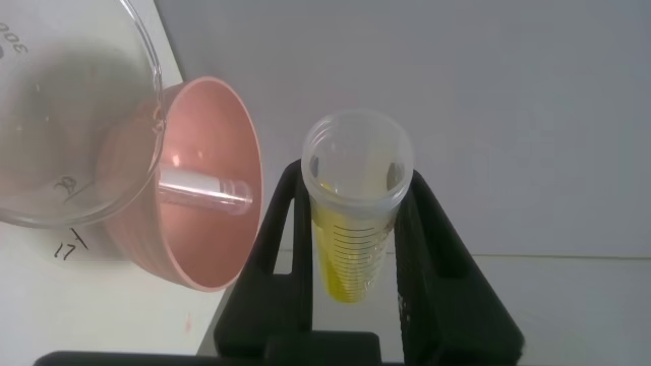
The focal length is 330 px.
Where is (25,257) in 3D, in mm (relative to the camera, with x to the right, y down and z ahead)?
(-158, 38, 173)

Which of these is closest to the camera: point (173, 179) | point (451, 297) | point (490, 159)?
point (451, 297)

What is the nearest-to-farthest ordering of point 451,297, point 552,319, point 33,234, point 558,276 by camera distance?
point 451,297 < point 33,234 < point 558,276 < point 552,319

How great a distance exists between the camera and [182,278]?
18.6cm

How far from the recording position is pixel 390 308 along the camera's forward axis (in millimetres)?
475

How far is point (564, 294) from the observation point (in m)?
0.411

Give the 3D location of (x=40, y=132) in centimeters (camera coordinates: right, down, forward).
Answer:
(-15.5, -3.0, 17.9)

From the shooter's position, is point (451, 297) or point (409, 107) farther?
point (409, 107)

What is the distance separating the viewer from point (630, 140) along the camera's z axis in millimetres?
286

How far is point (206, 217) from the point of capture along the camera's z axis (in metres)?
0.282

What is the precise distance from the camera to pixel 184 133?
26.3 cm

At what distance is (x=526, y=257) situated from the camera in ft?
1.261

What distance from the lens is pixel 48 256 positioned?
185 mm

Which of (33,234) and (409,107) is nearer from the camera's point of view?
(33,234)

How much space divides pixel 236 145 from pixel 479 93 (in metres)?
0.214

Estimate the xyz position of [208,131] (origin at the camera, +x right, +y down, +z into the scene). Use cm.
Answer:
(-9.5, -4.6, 27.3)

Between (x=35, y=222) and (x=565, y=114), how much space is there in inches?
15.27

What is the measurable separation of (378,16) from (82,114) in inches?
8.58

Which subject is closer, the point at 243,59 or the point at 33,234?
the point at 33,234

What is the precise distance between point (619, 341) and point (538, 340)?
0.312 feet

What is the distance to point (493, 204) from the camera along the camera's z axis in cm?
34.7

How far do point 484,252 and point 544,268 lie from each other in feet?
0.249

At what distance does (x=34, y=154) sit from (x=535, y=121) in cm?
36.4
